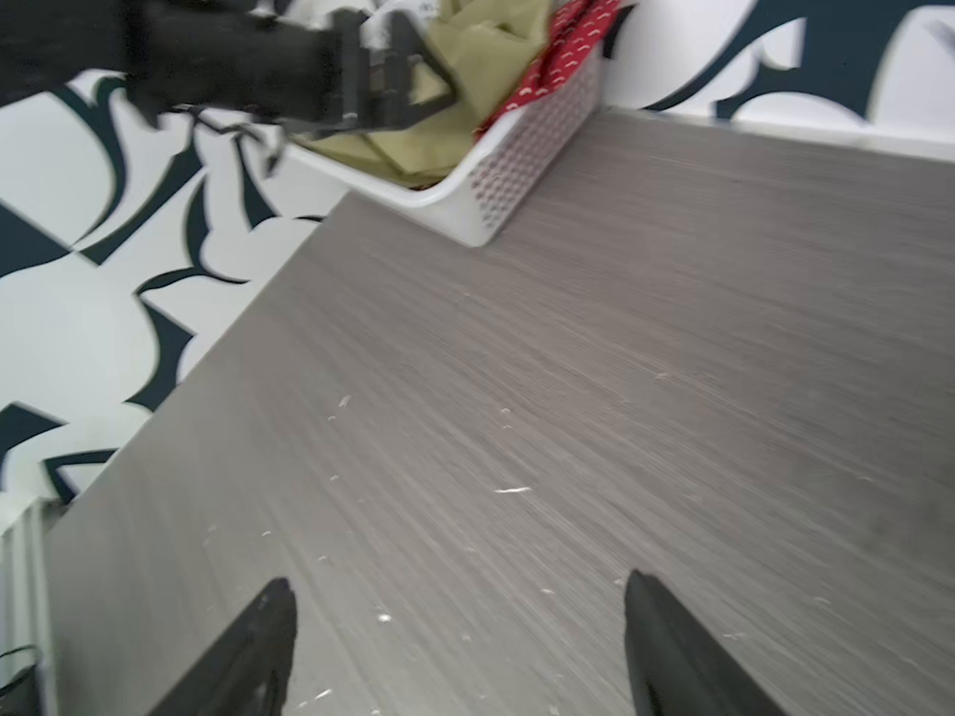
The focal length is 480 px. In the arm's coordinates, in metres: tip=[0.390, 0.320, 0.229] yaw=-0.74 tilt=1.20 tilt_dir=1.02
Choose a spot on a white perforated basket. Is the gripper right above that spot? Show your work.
White perforated basket: at (471, 202)
Where the gripper would land: (642, 685)
Gap right in the image ≈ -0.050 m
Gap up in the image ≈ 0.304 m
Image right, in the arm's axes = (cos(yaw), sin(yaw)) = (cos(-0.74), sin(-0.74)) = (0.738, -0.674)
Image up, in the arm's axes = (-sin(yaw), cos(yaw)) = (0.674, 0.738)
Move = gap right · image right + gap up · image up = -0.050 · (0.738, -0.674) + 0.304 · (0.674, 0.738) = (0.168, 0.258) m
Goal = tip + move = (0.390, 0.320) + (0.168, 0.258) = (0.558, 0.578) m
Distance to move = √(0.168² + 0.258²) = 0.308 m
Lined up (within 0.02 m)? 0.308 ≥ 0.02, so no
